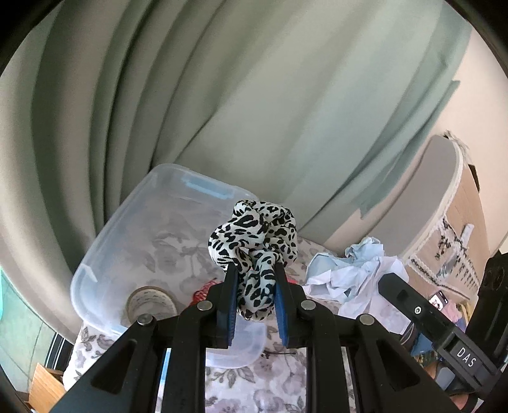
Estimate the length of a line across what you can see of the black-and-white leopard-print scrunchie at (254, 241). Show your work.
Actual size ≈ 4.5 cm
Edge pixels: (209, 237), (274, 267)
Size in pixels = √((274 - 209)² + (267 - 237)²) = 72 px
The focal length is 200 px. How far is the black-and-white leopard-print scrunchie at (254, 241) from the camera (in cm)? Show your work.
Distance from the camera = focal length × actual size / size in pixels = 200 × 4.5 / 72 = 12.5 cm
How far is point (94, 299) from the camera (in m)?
0.155
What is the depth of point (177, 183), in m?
0.344
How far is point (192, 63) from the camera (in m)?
0.275
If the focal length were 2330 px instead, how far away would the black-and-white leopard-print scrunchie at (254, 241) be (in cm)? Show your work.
Distance from the camera = focal length × actual size / size in pixels = 2330 × 4.5 / 72 = 145.6 cm
